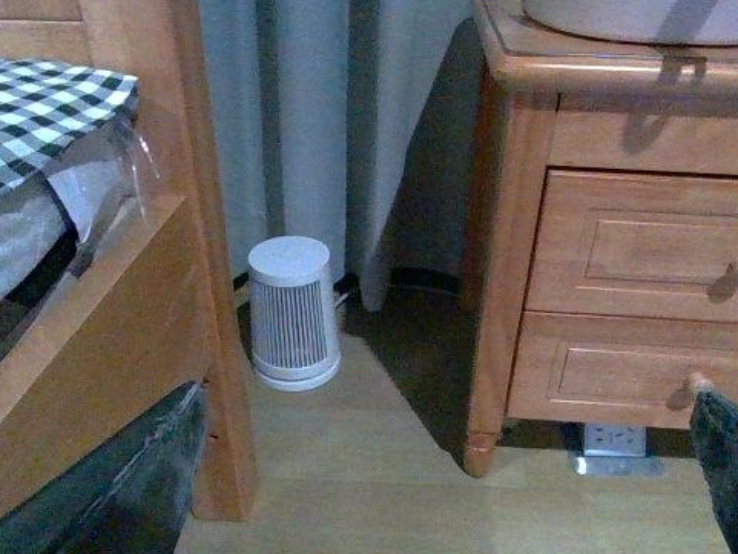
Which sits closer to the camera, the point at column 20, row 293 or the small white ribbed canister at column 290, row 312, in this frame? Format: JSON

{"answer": "point at column 20, row 293"}

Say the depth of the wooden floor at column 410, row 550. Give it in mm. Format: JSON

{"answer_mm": 681}

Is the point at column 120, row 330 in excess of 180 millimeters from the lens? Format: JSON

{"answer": true}

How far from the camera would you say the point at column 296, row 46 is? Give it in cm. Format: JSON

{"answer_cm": 78.0}

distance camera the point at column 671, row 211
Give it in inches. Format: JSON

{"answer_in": 20.6}

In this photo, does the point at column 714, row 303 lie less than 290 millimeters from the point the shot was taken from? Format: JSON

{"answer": false}

